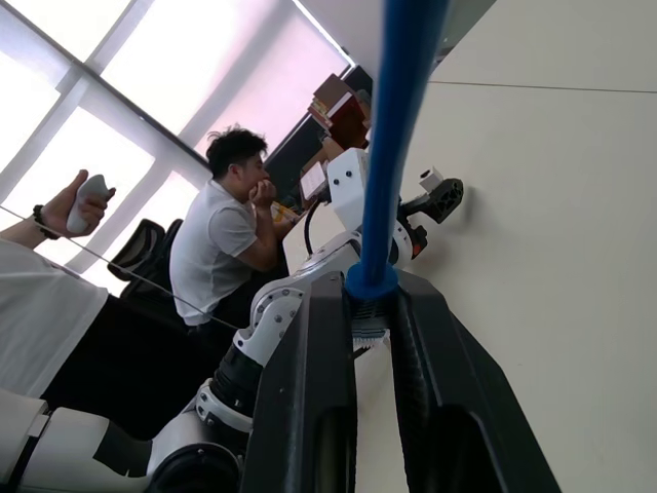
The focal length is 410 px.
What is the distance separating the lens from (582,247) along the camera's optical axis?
0.284 metres

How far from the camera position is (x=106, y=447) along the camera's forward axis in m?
0.290

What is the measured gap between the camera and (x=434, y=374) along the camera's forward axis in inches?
2.47

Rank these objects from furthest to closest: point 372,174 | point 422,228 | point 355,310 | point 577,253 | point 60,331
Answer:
point 60,331
point 422,228
point 577,253
point 355,310
point 372,174

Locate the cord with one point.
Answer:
(399, 135)

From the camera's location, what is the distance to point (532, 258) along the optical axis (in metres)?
0.314

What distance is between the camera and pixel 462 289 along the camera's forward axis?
35.3 centimetres

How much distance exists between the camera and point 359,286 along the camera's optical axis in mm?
88

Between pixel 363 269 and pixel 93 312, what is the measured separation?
95.8 centimetres

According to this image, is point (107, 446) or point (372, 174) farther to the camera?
point (107, 446)

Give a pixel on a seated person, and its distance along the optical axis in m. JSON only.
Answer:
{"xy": [221, 248], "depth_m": 1.061}

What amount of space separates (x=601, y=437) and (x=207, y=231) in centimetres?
97.0

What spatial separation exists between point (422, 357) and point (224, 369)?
0.294 meters

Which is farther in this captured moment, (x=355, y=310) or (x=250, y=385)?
(x=250, y=385)

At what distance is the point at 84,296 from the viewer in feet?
2.915

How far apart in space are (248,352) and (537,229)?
0.253 meters

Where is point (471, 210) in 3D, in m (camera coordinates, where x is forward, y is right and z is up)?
(0.405, 0.149, 0.036)

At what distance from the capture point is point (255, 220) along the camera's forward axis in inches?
44.06

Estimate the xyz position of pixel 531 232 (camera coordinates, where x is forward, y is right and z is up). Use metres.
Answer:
(0.331, 0.171, 0.011)
